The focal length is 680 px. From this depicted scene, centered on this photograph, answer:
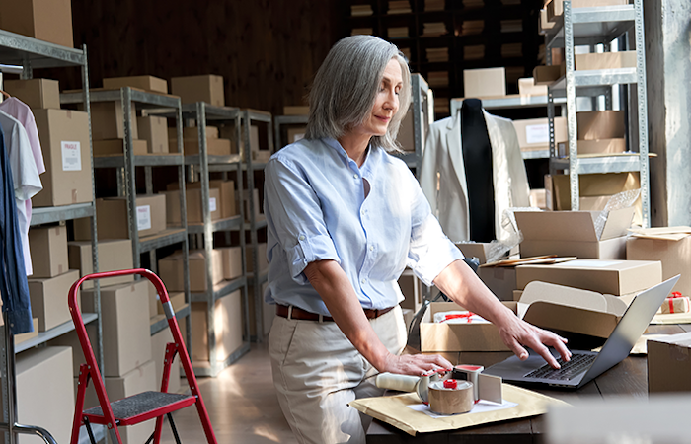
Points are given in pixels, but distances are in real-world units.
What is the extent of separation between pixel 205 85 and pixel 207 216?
107cm

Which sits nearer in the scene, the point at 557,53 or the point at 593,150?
the point at 593,150

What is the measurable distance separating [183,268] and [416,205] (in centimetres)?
319

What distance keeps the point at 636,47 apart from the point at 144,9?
5.54 m

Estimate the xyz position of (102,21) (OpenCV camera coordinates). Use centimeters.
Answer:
(-256, -211, 714)

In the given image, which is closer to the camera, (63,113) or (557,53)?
(63,113)

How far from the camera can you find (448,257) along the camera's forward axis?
5.25 feet

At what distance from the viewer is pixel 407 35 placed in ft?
24.4

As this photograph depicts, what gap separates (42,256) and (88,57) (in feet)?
15.3

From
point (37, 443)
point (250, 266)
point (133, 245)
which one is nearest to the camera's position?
point (37, 443)

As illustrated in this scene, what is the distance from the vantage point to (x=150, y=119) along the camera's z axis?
4148 mm

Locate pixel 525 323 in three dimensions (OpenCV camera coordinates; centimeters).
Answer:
(39, 22, 147)

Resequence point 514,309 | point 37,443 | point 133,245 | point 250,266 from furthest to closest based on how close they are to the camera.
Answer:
1. point 250,266
2. point 133,245
3. point 37,443
4. point 514,309

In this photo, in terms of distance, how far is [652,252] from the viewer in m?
2.33

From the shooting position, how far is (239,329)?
202 inches

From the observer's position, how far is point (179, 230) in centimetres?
446

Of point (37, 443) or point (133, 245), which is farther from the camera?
point (133, 245)

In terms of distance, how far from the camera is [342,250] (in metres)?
1.42

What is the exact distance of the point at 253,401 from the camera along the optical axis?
157 inches

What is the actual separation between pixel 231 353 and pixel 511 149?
8.00 ft

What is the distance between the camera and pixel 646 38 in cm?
350

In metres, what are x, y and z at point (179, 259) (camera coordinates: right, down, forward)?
(-1.11, 0.25, 4.52)

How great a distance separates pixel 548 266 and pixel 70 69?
6.34m
